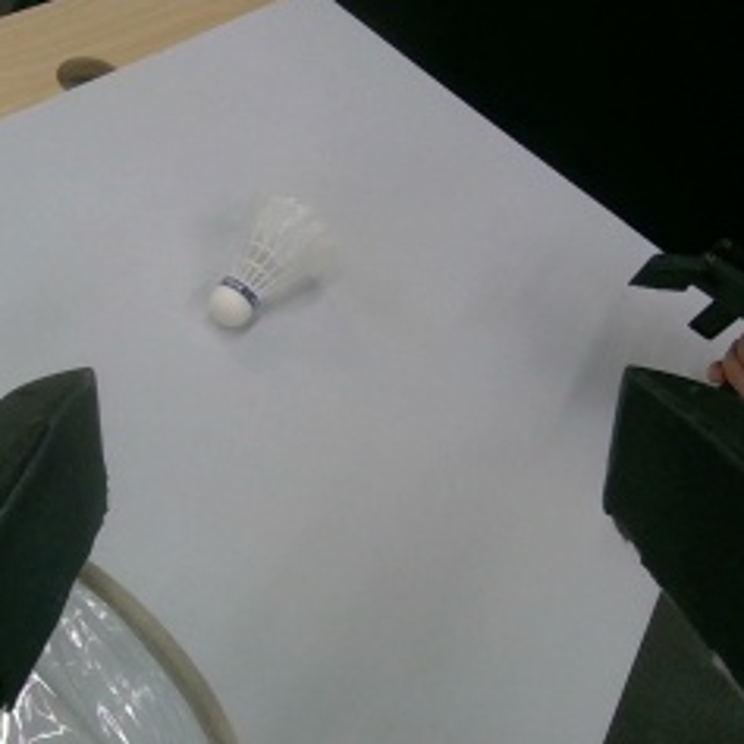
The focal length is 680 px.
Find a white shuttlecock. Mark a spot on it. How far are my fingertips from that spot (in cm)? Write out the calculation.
Where the fingertips would meet: at (347, 412), depth ≈ 11.4 cm
White shuttlecock: at (287, 249), depth ≈ 39.5 cm
Forward = object depth − fingertip depth = 39.5 − 11.4 = 28.1 cm
Right of the fingertips ≈ -1.1 cm
Down from the fingertips ≈ -7.6 cm
Distance = √(forward² + right² + down²) = √(28.1² + (-1.1)² + (-7.6)²) = 29.1 cm
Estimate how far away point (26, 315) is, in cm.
36.5
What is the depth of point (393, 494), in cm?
38.5
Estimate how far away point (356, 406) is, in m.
0.406
